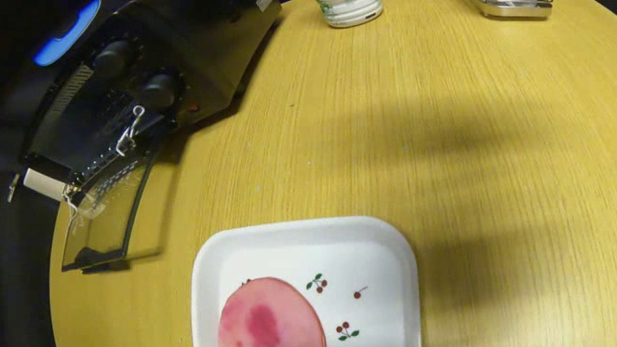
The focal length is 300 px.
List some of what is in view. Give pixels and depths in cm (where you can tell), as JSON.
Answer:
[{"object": "open-doored toaster oven", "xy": [140, 89]}, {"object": "white plate", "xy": [383, 249], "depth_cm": 15.5}, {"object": "flat pink food slice", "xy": [271, 338], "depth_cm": 15.8}]

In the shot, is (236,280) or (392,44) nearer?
(236,280)

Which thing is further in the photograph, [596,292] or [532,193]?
[532,193]

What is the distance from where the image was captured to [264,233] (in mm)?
191

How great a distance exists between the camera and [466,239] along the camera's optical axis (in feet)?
0.449

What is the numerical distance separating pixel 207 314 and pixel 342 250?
111 mm

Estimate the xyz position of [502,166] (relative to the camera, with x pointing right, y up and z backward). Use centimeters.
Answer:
(10.6, 0.9, -14.7)

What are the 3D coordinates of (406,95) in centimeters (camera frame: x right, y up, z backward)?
(6.4, 6.7, -20.7)

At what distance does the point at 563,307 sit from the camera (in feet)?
0.307

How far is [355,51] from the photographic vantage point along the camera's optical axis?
266 mm

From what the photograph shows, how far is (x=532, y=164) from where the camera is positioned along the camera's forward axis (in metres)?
0.139

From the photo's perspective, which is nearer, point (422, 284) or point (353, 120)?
point (422, 284)

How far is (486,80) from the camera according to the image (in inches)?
7.28

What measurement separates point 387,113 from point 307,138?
0.061 m

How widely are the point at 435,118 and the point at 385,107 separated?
3.8cm

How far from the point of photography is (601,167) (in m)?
0.117

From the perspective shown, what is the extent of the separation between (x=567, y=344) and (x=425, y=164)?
0.141m

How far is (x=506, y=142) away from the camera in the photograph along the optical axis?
15.3 cm
